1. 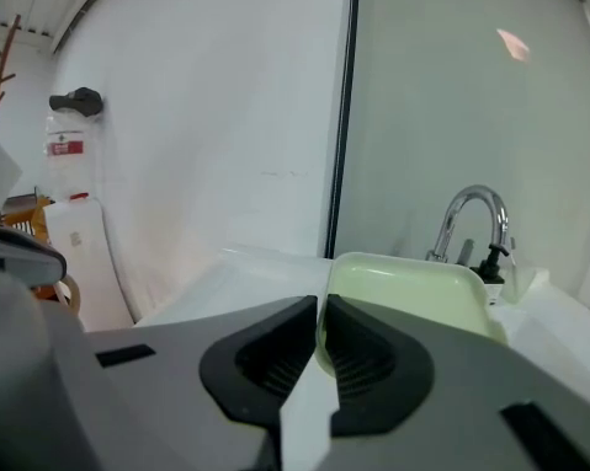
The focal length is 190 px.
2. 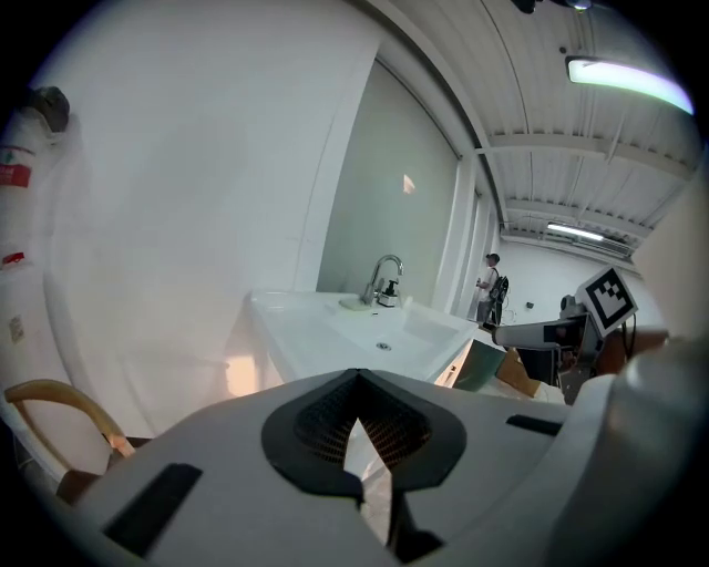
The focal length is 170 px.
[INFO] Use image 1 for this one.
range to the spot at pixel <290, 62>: 32 centimeters.
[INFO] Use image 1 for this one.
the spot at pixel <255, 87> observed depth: 36 centimeters.
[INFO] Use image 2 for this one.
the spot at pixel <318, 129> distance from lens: 50 centimeters.
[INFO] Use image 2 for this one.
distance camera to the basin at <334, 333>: 48 centimeters.
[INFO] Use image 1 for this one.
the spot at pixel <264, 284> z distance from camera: 44 centimeters.
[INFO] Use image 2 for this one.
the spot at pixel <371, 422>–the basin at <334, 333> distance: 41 centimeters.
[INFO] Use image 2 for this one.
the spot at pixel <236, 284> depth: 47 centimeters.
